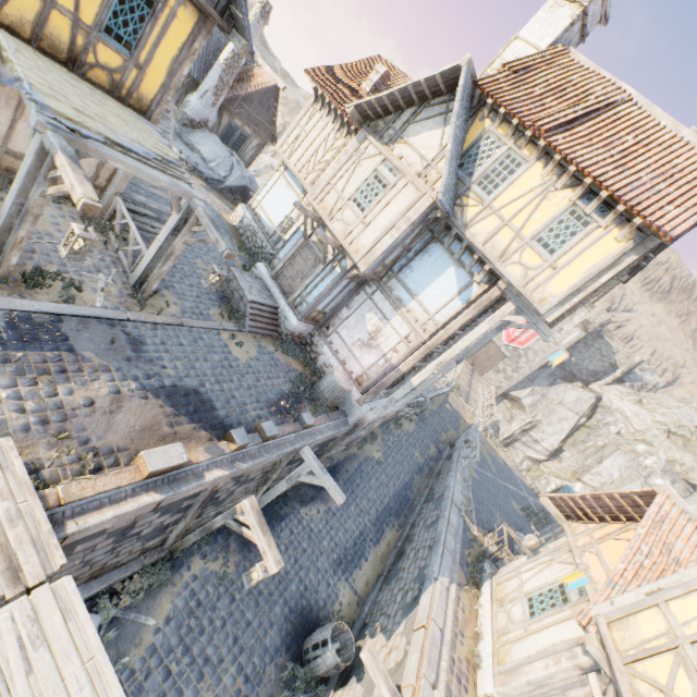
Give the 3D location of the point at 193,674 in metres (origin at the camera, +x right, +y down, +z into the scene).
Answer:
(-3.33, 7.01, 7.49)

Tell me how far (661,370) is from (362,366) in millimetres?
76482

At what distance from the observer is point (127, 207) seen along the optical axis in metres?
10.5

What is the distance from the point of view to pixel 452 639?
356 inches

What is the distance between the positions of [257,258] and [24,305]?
397 inches

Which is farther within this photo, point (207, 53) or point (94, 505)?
point (207, 53)

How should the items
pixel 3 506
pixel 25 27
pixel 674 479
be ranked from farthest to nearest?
pixel 674 479 > pixel 25 27 > pixel 3 506

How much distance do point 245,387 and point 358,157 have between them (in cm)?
848

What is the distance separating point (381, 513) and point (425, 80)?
15562 millimetres

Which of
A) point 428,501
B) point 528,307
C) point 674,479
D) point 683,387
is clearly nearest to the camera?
point 528,307

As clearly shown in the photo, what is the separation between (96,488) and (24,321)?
139 inches

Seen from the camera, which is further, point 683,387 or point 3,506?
point 683,387

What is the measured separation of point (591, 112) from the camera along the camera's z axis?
9.70 meters

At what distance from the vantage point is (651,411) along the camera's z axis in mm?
37719

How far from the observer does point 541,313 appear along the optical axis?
9383 millimetres

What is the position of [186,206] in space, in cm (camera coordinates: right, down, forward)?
(-378, -332, 814)

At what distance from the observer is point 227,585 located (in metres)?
9.17

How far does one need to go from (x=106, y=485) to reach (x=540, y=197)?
11719mm

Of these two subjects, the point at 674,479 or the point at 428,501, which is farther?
the point at 674,479

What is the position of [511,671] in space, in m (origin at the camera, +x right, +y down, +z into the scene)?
(3.95, 7.84, 8.46)

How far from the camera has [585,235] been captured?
8977 millimetres

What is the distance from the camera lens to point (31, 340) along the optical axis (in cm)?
628

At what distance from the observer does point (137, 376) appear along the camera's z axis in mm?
7406
